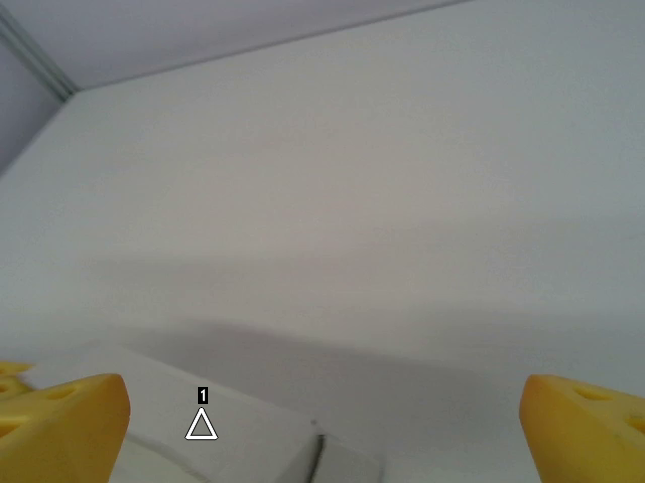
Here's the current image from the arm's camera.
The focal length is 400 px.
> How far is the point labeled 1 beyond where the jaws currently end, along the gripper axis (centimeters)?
5 centimetres.
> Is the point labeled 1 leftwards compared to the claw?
Yes.
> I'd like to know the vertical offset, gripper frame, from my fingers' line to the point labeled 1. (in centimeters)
Down: 7 centimetres.
